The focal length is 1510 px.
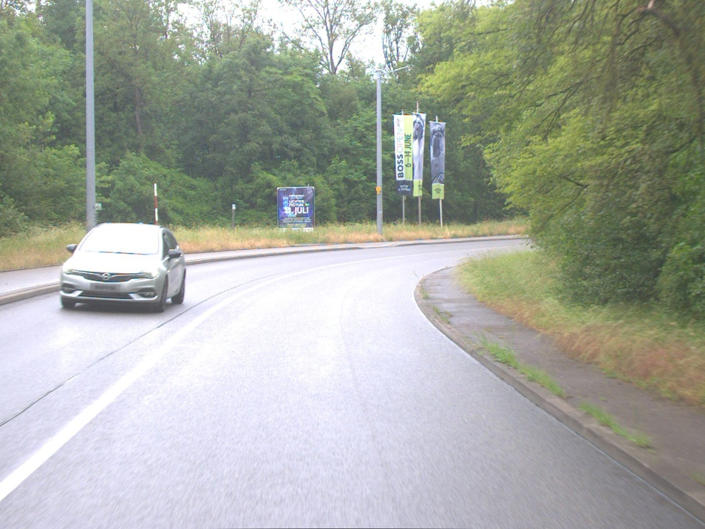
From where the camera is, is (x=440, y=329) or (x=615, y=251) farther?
(x=615, y=251)

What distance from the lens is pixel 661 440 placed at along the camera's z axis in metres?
10.7

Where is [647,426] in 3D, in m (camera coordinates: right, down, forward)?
(2.21, 1.21, 11.35)

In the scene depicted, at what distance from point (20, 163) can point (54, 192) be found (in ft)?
5.88

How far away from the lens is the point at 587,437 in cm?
1193

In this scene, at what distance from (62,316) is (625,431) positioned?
44.6 feet

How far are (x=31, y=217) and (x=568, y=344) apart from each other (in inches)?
1292

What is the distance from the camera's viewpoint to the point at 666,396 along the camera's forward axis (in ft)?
45.1

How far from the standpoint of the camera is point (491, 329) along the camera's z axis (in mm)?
23244

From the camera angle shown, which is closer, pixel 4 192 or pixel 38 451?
pixel 38 451

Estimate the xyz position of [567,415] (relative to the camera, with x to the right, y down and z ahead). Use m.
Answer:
(1.83, 1.28, 12.88)

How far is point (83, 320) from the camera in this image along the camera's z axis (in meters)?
22.5

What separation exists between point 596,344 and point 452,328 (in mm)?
7024

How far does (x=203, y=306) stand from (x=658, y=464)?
18009 millimetres

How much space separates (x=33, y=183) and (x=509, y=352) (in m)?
35.4

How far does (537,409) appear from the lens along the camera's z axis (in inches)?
544

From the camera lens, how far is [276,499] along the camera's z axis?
8780 mm

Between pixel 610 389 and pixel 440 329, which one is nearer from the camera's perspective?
pixel 610 389

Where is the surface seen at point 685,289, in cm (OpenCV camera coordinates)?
(484, 36, 2197)

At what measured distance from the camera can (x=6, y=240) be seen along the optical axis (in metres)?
43.9

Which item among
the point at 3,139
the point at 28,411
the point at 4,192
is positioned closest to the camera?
the point at 28,411

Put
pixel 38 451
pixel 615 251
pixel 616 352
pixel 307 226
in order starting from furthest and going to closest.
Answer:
1. pixel 307 226
2. pixel 615 251
3. pixel 616 352
4. pixel 38 451

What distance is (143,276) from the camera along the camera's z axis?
25626 mm
